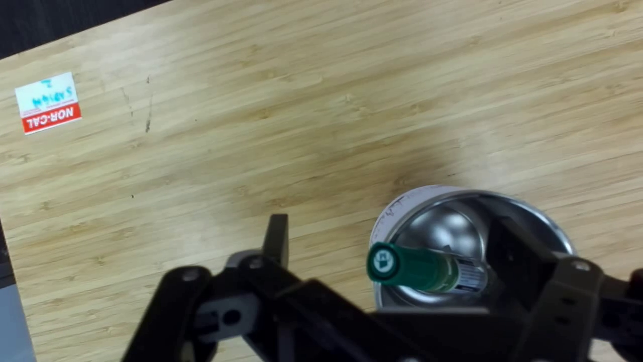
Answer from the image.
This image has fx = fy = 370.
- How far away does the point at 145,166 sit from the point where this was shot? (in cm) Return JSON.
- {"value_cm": 26.8}
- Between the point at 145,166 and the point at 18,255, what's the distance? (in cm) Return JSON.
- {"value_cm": 12.4}
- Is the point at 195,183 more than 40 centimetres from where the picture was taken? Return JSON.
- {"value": false}
